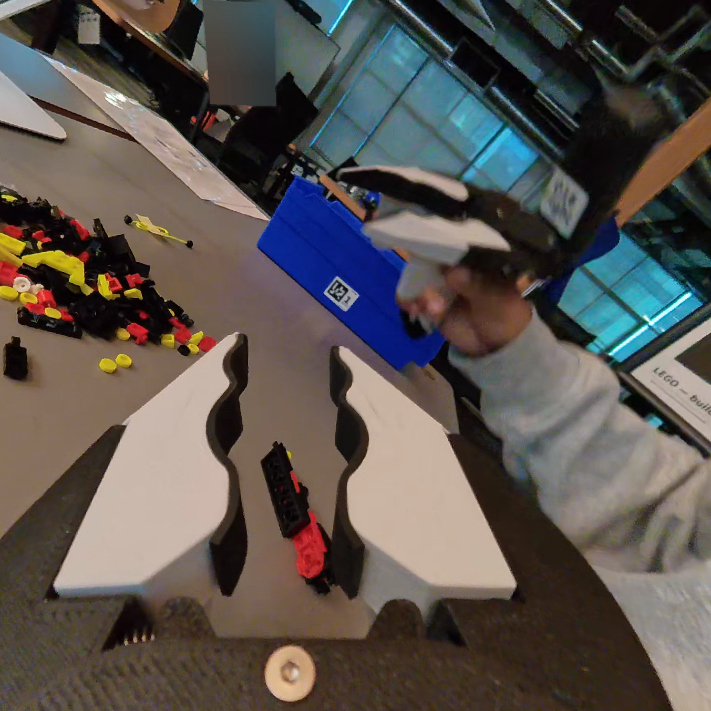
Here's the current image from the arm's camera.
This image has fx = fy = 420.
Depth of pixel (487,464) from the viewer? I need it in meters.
That's 0.089 m.
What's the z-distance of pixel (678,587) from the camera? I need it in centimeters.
Approximately 29.1 cm.
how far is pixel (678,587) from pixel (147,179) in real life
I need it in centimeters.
~59.1 cm
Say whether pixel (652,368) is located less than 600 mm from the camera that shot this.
no
